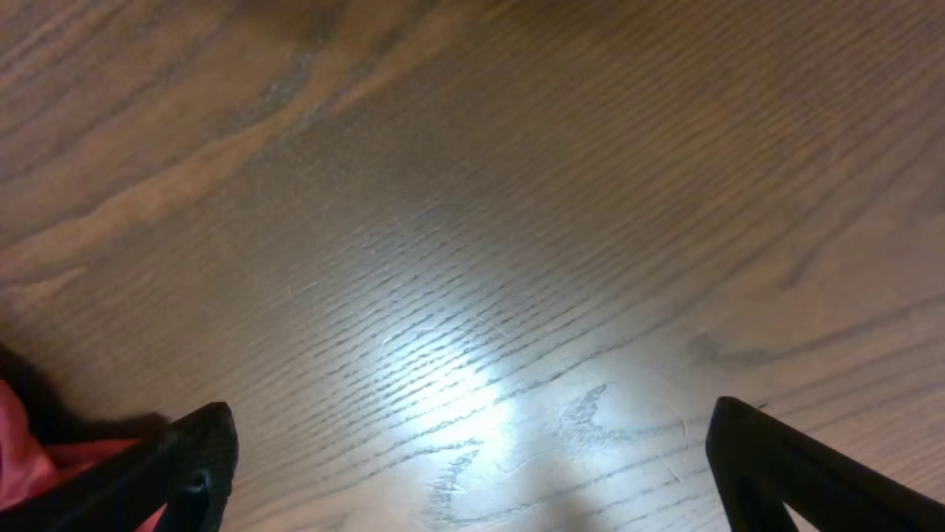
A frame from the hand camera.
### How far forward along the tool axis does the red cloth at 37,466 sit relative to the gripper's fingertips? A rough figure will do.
10 cm forward.

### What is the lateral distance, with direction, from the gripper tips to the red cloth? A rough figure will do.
22 cm left or so.

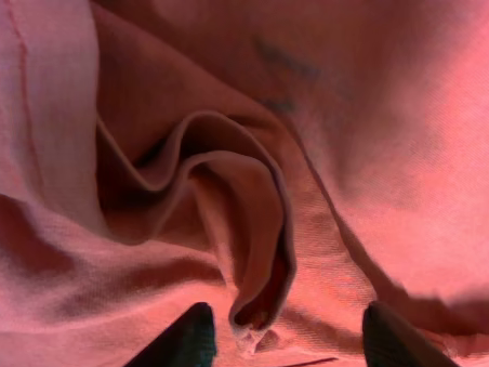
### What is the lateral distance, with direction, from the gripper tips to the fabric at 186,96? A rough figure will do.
3 cm left or so.

